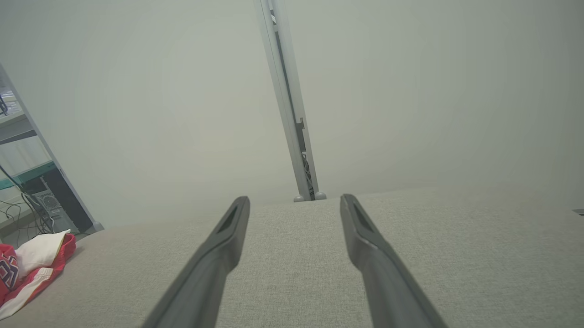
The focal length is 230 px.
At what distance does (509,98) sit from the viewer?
21.75 inches

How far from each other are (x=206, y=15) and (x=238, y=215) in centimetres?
67.5

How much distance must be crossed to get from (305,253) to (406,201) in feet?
0.673

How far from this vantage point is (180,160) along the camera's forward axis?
76.0 centimetres

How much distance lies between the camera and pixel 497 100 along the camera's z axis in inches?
22.06

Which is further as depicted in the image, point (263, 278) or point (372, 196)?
point (372, 196)

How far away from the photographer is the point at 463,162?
63.6 centimetres

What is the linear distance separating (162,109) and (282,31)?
0.433 metres

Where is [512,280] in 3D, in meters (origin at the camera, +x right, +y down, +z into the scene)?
(0.223, 0.119, 0.215)

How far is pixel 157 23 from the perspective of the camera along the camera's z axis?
60.5 cm

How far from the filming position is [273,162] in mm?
731

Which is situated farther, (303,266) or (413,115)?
(413,115)

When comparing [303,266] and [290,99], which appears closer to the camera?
[303,266]

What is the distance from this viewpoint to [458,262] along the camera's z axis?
0.253 meters

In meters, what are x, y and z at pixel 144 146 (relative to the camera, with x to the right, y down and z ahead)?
(-0.494, -0.054, 0.751)

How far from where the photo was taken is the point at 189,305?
62mm

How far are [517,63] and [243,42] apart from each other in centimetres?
69.2

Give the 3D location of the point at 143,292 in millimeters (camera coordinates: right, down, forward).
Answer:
(-211, 185, 313)

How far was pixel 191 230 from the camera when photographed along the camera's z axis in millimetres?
459

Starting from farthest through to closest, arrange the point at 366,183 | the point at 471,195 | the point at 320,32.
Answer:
the point at 366,183
the point at 320,32
the point at 471,195

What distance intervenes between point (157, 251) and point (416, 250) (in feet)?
1.400

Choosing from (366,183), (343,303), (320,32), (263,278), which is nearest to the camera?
(343,303)

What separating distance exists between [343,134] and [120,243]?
61.4 cm
